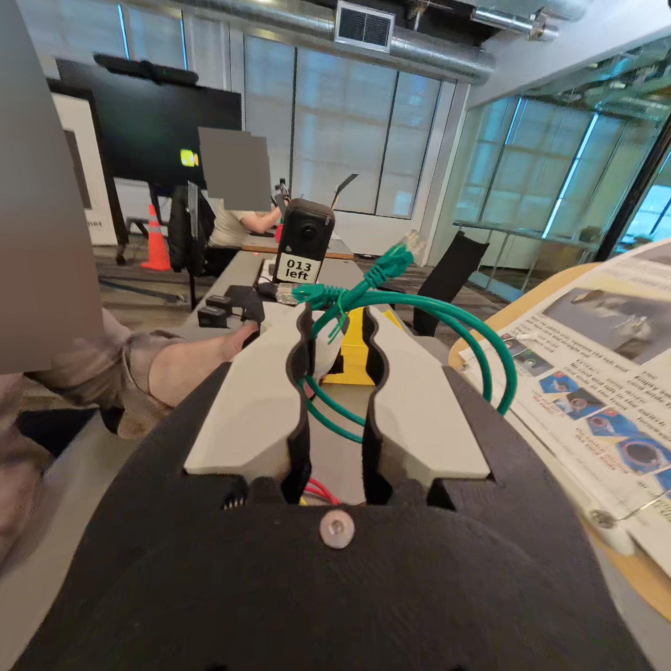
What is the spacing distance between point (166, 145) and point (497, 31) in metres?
4.427

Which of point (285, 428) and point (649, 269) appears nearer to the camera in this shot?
point (285, 428)

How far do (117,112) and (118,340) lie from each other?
3.878 metres

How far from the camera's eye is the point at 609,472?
22.3cm

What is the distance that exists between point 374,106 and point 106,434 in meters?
5.570

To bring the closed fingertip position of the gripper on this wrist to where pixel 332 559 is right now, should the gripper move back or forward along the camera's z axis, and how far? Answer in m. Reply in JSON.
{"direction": "back", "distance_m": 0.106}

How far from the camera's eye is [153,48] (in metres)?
3.736

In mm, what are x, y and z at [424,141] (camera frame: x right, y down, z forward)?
(1491, -3262, 4738)

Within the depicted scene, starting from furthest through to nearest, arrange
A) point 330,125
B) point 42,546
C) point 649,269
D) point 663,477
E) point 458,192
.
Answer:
point 458,192
point 330,125
point 649,269
point 42,546
point 663,477

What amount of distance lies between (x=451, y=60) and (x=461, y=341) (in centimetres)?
499.6

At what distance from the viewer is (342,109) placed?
14.414ft

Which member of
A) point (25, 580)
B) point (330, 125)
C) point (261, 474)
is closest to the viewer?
point (261, 474)

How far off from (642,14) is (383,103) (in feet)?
9.842

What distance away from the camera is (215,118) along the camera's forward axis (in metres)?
2.998

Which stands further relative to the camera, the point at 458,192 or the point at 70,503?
the point at 458,192

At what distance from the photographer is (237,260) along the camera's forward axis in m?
1.615

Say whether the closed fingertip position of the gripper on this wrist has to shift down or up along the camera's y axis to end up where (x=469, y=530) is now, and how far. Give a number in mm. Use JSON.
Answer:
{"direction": "down", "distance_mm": 49}

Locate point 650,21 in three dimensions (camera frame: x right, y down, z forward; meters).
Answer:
(2.379, -2.371, 2.124)

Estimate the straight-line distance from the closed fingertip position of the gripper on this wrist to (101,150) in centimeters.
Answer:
79.9

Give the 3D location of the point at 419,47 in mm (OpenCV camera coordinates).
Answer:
(1061, -3623, 3539)

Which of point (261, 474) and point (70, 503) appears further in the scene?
point (70, 503)

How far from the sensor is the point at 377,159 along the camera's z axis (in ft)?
15.679

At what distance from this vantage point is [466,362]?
0.390m

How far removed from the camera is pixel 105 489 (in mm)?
351

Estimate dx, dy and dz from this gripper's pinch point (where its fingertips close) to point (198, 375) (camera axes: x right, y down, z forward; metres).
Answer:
(-0.170, 0.064, 0.195)

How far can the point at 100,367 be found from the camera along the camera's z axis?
0.375 metres

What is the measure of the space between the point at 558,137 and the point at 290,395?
701.7 centimetres
